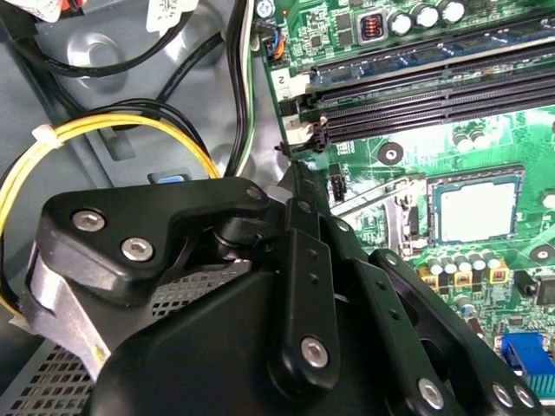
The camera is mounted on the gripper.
In this photo, of pixel (134, 218) and pixel (348, 246), the more distant one is pixel (348, 246).
Comparing how far pixel (66, 35) and pixel (340, 257) are from the camera, the nearer is pixel (340, 257).
With pixel (486, 85) set to zero depth, pixel (455, 289) sits at 6.8 centimeters.
The distance of pixel (66, 35) from pixel (486, 85) is about 18.8 centimeters.
The camera is separated from pixel (516, 248) by 18.5 centimeters.
The estimated distance from pixel (348, 246) to pixel (340, 257) is 0.9 centimeters.
